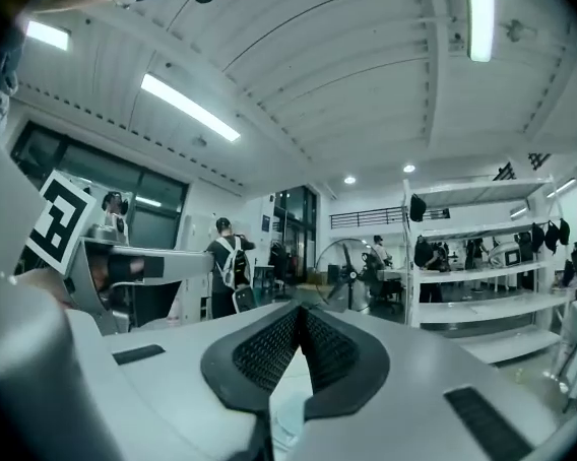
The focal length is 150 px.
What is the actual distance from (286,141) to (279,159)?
1.865ft

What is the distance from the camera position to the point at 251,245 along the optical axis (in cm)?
206.1

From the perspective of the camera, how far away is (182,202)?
2770 mm

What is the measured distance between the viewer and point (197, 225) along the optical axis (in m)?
2.36

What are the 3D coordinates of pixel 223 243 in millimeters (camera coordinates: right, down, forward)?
(-744, 147, 1718)

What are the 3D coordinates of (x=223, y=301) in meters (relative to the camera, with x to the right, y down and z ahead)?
(-0.751, 0.812, 1.639)

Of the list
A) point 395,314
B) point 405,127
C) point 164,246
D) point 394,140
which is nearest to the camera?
point 405,127

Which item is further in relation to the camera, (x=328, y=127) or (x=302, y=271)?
(x=302, y=271)

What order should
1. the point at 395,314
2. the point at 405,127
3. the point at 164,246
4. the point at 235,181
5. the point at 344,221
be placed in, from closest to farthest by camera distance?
1. the point at 405,127
2. the point at 395,314
3. the point at 164,246
4. the point at 235,181
5. the point at 344,221

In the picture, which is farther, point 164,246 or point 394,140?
point 164,246

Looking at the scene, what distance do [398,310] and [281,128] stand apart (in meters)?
3.54

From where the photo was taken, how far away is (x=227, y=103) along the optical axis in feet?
4.67

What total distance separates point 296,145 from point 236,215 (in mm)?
2103

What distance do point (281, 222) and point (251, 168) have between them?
2708mm

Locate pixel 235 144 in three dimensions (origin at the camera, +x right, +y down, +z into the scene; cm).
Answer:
(-86.0, -134.8, 219.4)

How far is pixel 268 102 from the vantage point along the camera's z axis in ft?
4.77

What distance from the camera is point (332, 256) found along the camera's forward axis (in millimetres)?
1594

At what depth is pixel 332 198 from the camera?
8.08 meters

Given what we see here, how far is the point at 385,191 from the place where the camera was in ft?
20.97

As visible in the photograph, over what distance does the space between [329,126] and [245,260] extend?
79.70 inches

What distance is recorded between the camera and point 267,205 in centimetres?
435.7

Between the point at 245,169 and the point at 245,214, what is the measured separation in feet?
3.91

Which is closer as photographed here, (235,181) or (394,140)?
(394,140)
